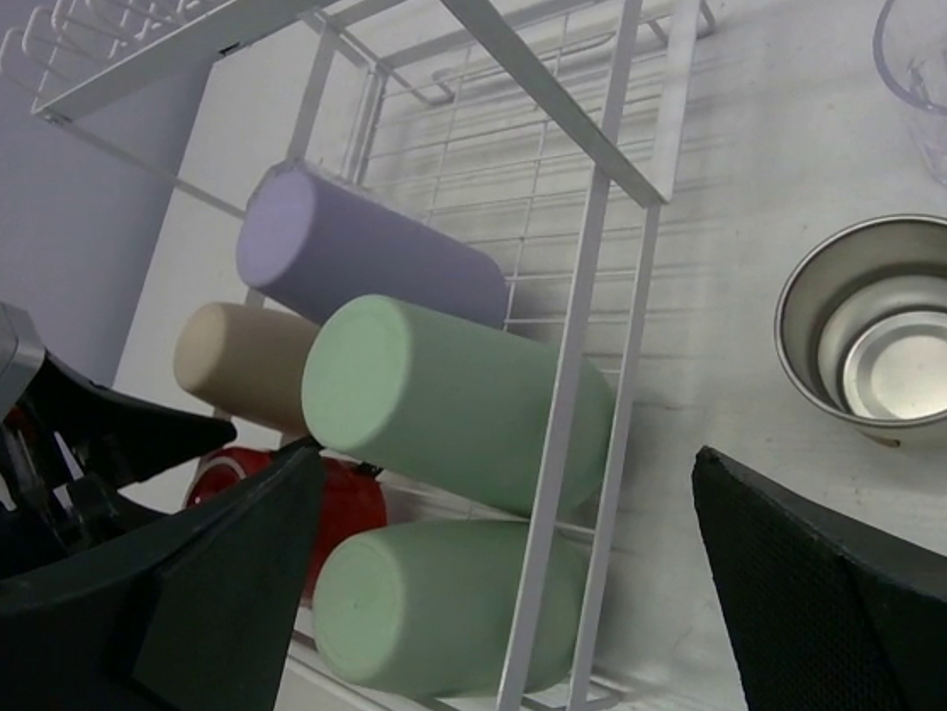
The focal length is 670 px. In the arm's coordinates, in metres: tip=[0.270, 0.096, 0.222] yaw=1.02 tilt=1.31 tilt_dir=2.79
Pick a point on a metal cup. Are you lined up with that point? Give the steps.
Metal cup: pixel (907, 313)
Where the gripper would land, going straight down: (782, 527)
Offset right in the image ≈ 0.068 m
Offset up in the image ≈ 0.086 m
Image right, in the arm's axes = (cos(yaw), sin(yaw)) = (cos(1.02), sin(1.02)) = (0.523, 0.852)
Image up, in the arm's axes = (-sin(yaw), cos(yaw)) = (-0.852, 0.523)
Move = offset right × image right + offset up × image up = 0.068 × (0.523, 0.852) + 0.086 × (-0.852, 0.523) = (-0.038, 0.103) m
Target = tip + move = (0.270, 0.096) + (-0.038, 0.103) = (0.232, 0.199) m
Length of the move = √((-0.038)² + 0.103²) = 0.110 m
Lined up (within 0.02 m)? 0.110 ≥ 0.02, so no
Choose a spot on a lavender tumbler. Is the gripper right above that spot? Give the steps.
Lavender tumbler: pixel (318, 248)
Where the gripper would land, going straight down: (782, 527)
Offset right in the image ≈ -0.134 m
Offset up in the image ≈ 0.114 m
Image right, in the arm's axes = (cos(yaw), sin(yaw)) = (cos(1.02), sin(1.02)) = (0.523, 0.852)
Image up, in the arm's axes = (-sin(yaw), cos(yaw)) = (-0.852, 0.523)
Move = offset right × image right + offset up × image up = -0.134 × (0.523, 0.852) + 0.114 × (-0.852, 0.523) = (-0.167, -0.055) m
Target = tip + move = (0.270, 0.096) + (-0.167, -0.055) = (0.103, 0.041) m
Length of the move = √((-0.167)² + (-0.055)²) = 0.176 m
Lined up (within 0.02 m)? 0.176 ≥ 0.02, so no
